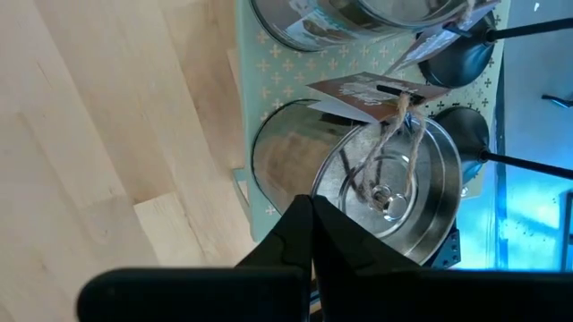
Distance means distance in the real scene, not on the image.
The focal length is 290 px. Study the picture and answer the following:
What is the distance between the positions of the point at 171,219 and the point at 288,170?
0.726 feet

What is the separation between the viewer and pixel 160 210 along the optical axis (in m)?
0.31

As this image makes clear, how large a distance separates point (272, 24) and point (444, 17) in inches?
3.42

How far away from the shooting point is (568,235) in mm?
2109

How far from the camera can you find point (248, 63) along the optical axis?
0.567ft

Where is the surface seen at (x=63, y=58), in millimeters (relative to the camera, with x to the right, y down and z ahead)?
(-193, -88, 251)

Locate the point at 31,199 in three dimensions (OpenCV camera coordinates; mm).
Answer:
(-236, 37, 269)

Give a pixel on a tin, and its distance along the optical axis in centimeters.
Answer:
(376, 179), 13.0 centimeters

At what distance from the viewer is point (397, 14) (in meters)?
0.10

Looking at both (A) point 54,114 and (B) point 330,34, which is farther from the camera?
(A) point 54,114

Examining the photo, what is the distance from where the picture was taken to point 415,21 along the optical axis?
0.11 meters

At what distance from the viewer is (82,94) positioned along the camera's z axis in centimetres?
26.2

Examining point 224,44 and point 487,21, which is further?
point 224,44

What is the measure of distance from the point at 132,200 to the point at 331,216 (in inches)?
10.78

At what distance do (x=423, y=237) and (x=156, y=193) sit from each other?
25.9 centimetres

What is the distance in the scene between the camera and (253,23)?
169mm

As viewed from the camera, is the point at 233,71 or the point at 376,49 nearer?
the point at 376,49

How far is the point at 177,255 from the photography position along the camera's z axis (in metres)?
0.33
